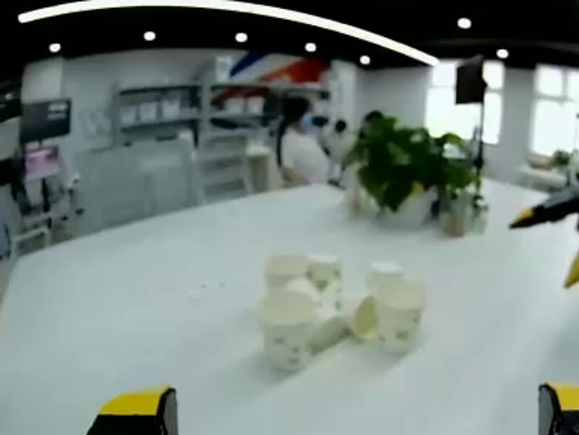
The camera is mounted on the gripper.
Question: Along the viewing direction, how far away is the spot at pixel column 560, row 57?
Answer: 321.2 cm

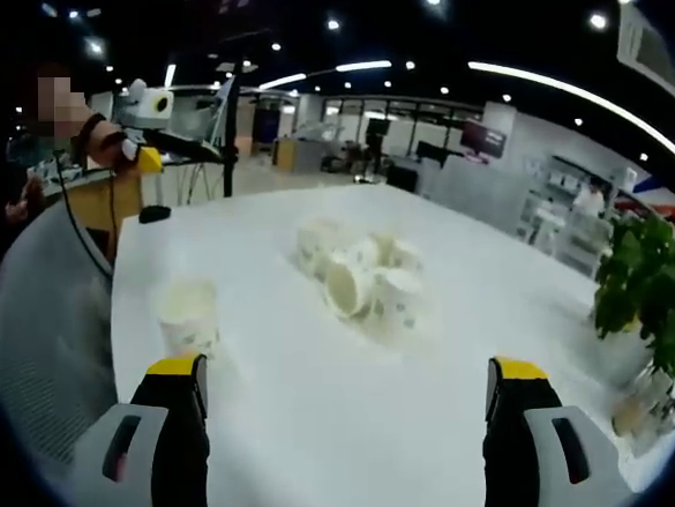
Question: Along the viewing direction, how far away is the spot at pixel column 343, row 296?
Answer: 32.3 cm

